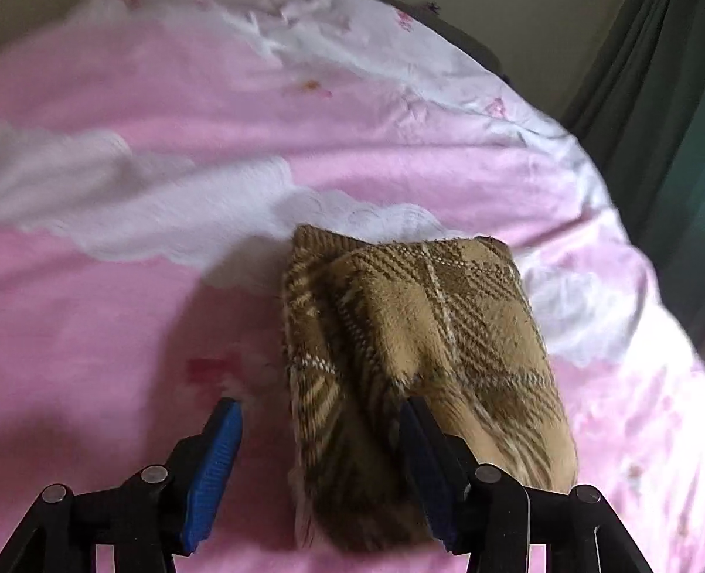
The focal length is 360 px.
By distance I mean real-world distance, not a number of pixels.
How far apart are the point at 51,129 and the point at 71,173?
0.253 feet

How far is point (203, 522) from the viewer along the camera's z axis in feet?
0.22

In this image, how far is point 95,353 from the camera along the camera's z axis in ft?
0.51

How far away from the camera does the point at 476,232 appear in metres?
0.34

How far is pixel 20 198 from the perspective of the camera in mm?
185

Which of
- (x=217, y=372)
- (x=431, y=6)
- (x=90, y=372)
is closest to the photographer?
(x=90, y=372)

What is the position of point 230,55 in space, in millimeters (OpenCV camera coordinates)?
(-156, -314, 392)

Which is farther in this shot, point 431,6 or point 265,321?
point 431,6

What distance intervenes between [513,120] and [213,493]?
0.76 meters

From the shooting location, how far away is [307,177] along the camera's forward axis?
30.6cm

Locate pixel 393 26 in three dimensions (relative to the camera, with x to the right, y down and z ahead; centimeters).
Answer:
(8.8, -49.0, 54.9)

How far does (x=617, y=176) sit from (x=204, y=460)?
7.565 feet

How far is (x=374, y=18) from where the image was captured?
535 millimetres

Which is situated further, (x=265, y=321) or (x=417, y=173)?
(x=417, y=173)

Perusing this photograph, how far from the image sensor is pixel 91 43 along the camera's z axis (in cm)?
32.0

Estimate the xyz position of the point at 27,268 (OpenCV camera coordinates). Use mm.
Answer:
(-206, -16, 161)

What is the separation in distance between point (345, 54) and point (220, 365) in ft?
1.76

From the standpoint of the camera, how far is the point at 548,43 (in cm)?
165.8

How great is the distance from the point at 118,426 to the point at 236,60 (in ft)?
1.49

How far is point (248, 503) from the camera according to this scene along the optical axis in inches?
5.87

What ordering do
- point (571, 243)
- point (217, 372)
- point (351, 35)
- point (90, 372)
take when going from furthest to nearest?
point (351, 35)
point (571, 243)
point (217, 372)
point (90, 372)

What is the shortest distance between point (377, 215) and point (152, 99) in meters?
0.26
